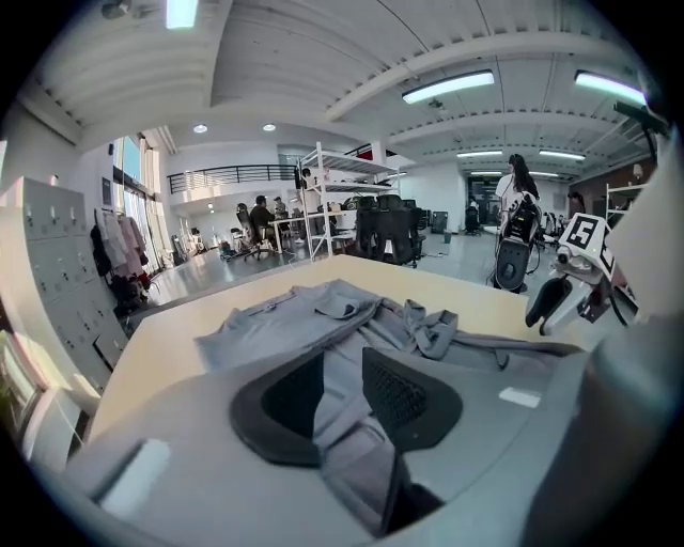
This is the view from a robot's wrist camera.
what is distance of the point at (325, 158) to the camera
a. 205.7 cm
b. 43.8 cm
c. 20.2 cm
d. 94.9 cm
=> a.
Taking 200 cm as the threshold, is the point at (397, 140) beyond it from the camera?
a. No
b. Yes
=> b.
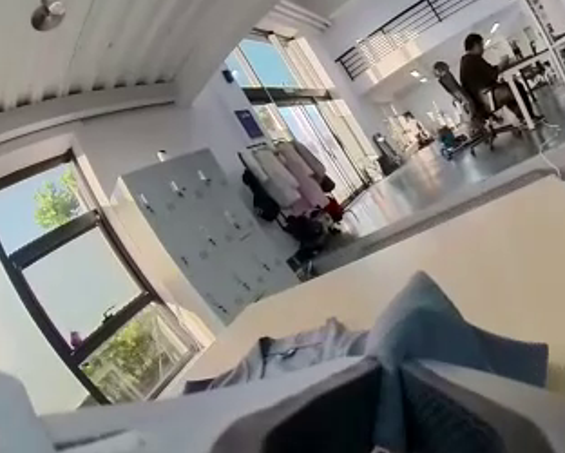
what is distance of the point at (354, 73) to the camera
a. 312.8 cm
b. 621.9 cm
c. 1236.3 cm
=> b.
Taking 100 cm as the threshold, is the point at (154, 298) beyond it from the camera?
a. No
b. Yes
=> b.
